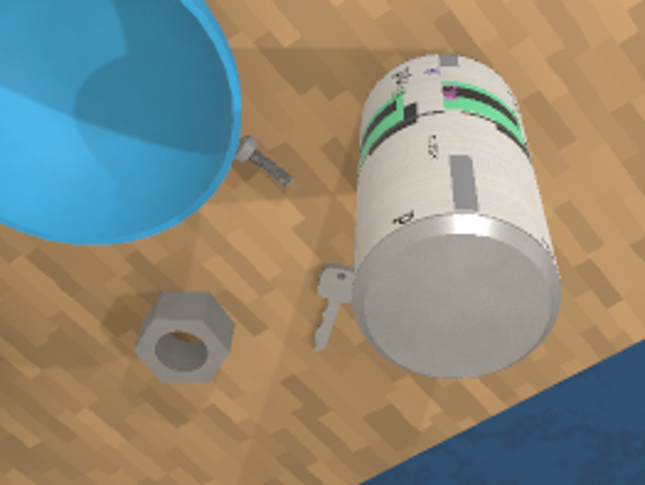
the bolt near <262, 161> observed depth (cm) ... 41
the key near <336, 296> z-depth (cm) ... 46
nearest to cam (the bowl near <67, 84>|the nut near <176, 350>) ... bowl
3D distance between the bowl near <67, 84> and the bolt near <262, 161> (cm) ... 9
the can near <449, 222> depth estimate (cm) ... 29
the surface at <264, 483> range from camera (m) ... 0.54
